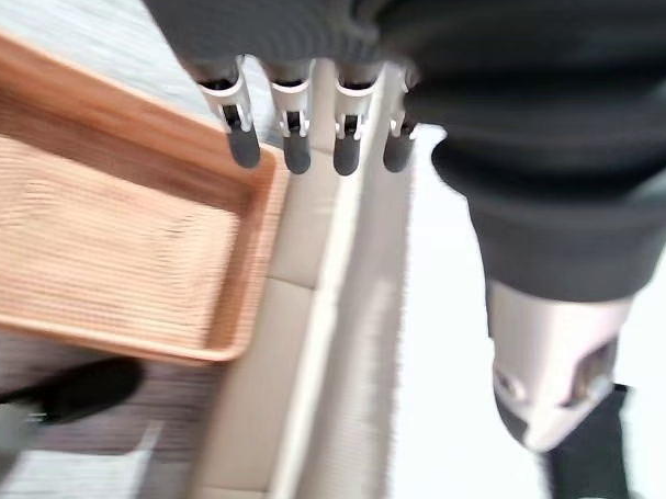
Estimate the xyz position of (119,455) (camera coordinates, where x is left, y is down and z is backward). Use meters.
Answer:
(0.307, 0.296, -0.466)

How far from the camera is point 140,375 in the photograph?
0.51 m

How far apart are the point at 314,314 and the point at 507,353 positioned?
1.053 feet

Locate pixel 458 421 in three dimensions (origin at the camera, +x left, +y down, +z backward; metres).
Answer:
(-0.098, 0.136, -0.258)

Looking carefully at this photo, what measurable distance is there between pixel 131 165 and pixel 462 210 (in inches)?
17.09

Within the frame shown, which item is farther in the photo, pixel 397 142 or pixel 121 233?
pixel 121 233

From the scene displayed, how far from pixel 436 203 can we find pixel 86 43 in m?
0.72

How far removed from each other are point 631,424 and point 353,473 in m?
0.26

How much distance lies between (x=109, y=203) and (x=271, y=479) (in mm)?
401

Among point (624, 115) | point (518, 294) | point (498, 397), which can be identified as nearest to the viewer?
point (624, 115)

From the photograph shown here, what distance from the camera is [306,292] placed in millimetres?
419

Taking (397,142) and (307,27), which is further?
(397,142)

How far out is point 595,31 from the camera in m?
0.04

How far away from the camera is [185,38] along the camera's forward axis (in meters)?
0.08

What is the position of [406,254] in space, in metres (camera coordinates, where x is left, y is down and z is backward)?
(-0.077, 0.006, -0.356)

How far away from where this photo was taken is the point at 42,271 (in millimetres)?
404

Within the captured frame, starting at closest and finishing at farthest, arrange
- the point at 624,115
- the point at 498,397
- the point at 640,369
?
the point at 624,115 → the point at 498,397 → the point at 640,369

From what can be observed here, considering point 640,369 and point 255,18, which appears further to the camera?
point 640,369

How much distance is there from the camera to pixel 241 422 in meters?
0.35

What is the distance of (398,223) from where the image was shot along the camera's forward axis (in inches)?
15.36

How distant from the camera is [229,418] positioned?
13.81 inches

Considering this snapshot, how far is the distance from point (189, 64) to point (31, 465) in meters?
0.59

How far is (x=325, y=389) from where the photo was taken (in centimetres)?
35.5
